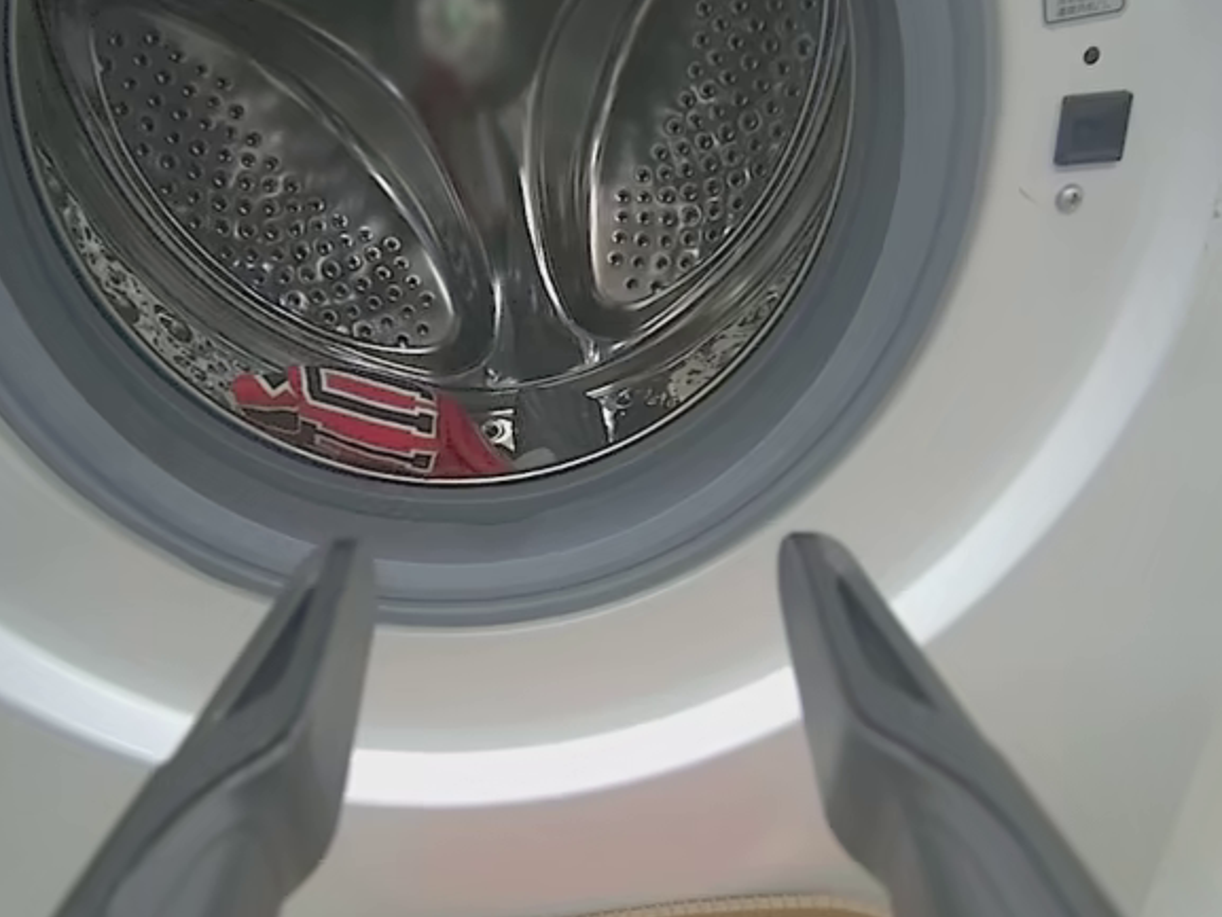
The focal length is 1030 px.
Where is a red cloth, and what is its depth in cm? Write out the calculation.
Pixel: (348, 418)
Endpoints: (231, 388), (496, 454)
Size in pixels = sqrt((496 - 231)^2 + (454 - 388)^2) = 273 px
True size ≈ 10.2 cm
Distance = focal length * true size / size in pixels = 1030 * 10.2 / 273 = 38.5 cm
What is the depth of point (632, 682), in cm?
41.4
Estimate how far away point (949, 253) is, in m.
0.33
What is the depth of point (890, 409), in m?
0.36
